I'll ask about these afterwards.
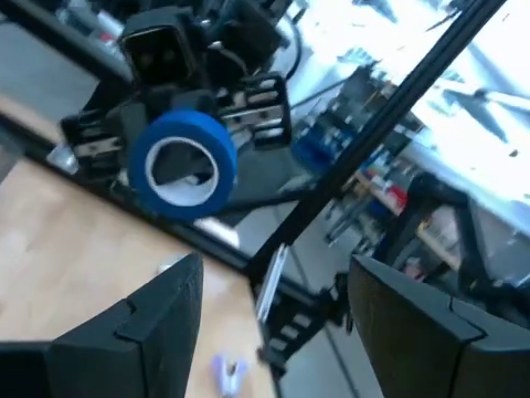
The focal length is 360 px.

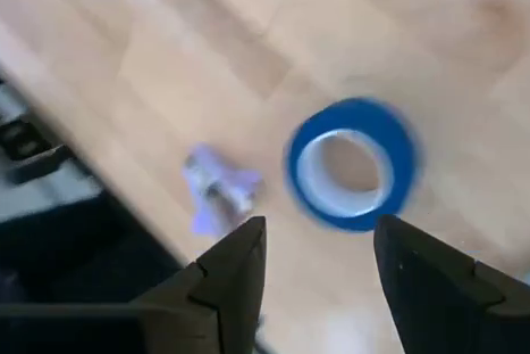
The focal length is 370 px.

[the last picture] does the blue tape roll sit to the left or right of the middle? Right.
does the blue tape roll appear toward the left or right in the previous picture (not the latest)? Left.
